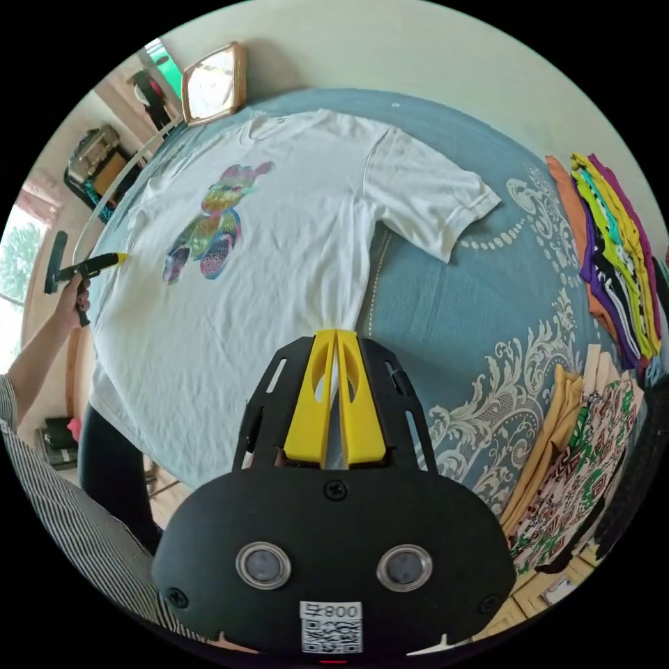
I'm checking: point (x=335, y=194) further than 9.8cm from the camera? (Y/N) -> Y
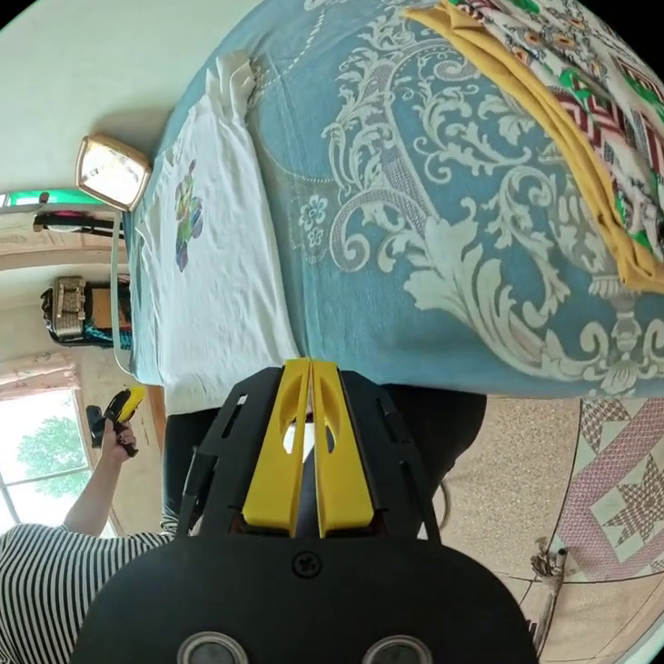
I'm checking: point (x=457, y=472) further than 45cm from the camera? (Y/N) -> Y
